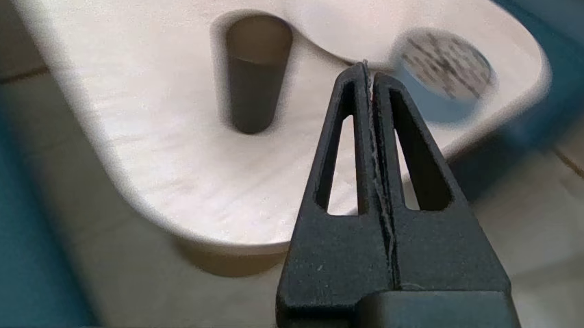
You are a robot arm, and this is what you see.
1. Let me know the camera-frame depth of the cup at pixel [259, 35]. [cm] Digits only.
45.6
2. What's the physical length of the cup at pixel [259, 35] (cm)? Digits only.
13.5
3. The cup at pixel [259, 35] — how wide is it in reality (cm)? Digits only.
5.6
